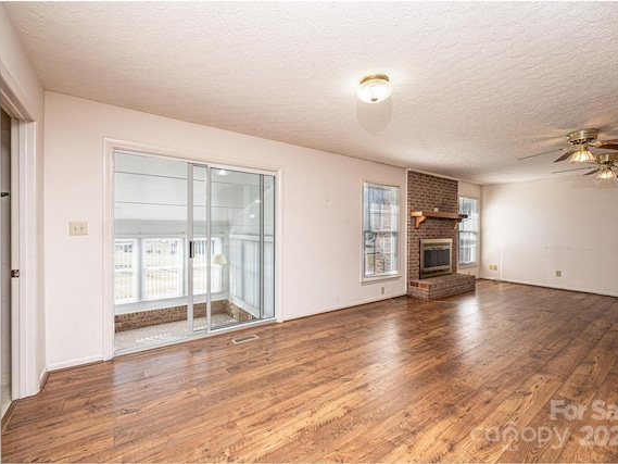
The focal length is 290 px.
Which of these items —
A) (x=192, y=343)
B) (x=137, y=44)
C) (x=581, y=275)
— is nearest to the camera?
(x=137, y=44)

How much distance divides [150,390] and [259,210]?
7.61ft

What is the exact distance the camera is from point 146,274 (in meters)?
5.19

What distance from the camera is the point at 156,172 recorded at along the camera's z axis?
4.31 m

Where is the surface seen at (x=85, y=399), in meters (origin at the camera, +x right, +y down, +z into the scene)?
(-1.65, 1.24, 2.20)

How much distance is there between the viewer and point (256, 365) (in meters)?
2.73

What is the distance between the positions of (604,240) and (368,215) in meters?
4.83

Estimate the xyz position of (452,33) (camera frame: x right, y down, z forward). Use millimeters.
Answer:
(848, -1171, 1703)

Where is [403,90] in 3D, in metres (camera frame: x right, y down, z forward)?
(0.80, -1.19, 2.44)

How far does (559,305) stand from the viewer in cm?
484

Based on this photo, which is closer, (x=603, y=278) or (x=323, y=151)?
(x=323, y=151)

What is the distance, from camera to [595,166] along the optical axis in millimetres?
5119

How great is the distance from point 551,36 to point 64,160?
3.74 metres

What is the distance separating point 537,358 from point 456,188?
4536mm

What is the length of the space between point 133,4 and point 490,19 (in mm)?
1927

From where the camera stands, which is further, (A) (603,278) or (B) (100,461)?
(A) (603,278)

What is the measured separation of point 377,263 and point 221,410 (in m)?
3.78

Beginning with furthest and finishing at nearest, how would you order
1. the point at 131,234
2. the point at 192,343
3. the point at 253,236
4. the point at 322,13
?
the point at 131,234 > the point at 253,236 > the point at 192,343 > the point at 322,13

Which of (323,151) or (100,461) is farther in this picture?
(323,151)

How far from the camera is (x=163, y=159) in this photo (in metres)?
3.18

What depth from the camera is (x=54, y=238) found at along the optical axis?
2.58 meters

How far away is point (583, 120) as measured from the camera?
2.98 meters

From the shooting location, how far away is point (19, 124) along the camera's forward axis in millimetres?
2188
